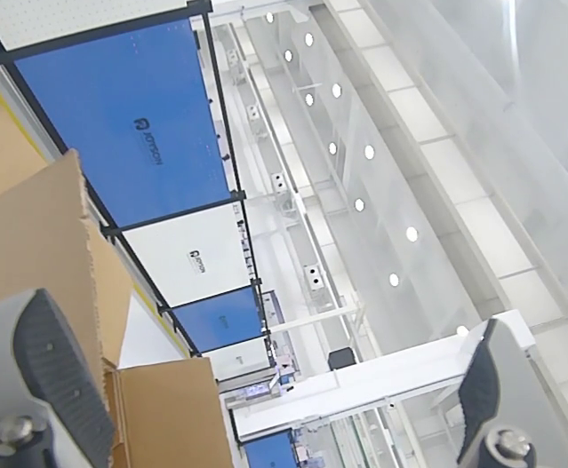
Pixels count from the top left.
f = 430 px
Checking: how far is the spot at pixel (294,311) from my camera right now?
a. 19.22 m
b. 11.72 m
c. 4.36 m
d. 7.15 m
d
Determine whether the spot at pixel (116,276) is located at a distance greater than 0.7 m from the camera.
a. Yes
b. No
b
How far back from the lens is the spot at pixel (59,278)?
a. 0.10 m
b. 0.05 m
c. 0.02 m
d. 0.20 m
d
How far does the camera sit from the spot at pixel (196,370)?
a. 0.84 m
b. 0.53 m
b
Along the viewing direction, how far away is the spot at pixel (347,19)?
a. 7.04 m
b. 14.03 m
a
